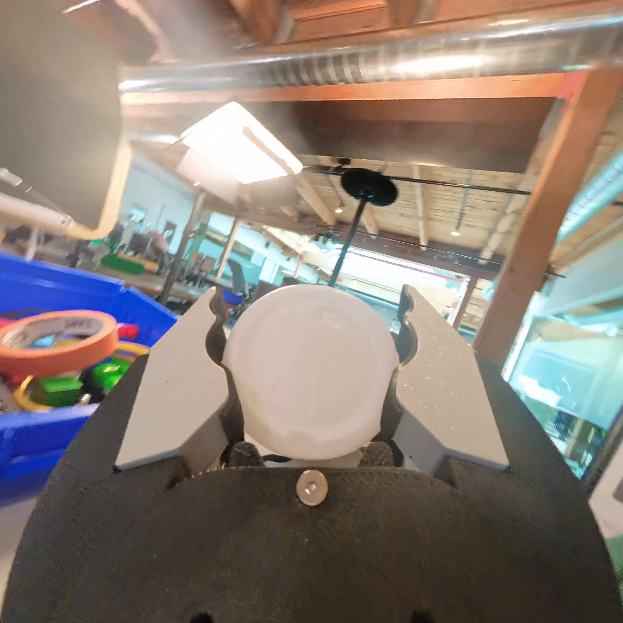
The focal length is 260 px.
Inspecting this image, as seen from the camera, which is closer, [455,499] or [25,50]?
[455,499]

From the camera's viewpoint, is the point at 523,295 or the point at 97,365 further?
the point at 523,295

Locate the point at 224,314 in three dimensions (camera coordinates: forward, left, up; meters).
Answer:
(0.126, 0.042, -0.001)

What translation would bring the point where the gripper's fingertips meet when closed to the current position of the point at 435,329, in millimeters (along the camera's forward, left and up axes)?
(-56, -45, -23)

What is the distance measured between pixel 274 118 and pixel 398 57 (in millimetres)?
1573

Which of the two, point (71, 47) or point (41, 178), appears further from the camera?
point (71, 47)

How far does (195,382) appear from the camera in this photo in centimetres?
7.7

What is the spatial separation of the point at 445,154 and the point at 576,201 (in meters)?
1.29

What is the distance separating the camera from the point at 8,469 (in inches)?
6.69

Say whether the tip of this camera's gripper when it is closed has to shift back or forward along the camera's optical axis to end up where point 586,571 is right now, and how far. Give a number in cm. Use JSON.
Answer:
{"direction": "back", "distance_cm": 10.9}

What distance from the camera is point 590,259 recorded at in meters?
3.84

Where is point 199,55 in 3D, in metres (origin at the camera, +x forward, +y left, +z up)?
(2.980, 1.274, 2.913)

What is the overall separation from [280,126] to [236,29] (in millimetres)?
1067

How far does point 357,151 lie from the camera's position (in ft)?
7.62

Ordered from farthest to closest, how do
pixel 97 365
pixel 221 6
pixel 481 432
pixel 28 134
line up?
pixel 221 6
pixel 28 134
pixel 97 365
pixel 481 432

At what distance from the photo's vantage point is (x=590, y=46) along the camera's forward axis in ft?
4.02

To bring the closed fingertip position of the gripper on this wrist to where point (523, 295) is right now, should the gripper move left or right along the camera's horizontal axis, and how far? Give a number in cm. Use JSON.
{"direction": "right", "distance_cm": 120.5}

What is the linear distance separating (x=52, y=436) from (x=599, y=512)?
80.4 centimetres

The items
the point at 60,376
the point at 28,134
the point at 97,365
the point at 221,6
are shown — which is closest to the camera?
the point at 60,376

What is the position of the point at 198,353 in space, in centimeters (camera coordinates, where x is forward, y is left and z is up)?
(8.7, 3.8, -1.4)

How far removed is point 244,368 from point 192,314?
0.101 ft

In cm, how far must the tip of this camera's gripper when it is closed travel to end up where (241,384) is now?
7.4

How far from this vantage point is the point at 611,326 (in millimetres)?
3263

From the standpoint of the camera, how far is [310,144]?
2550 mm

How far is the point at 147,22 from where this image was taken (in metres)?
2.58

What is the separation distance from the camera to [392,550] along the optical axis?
0.04m
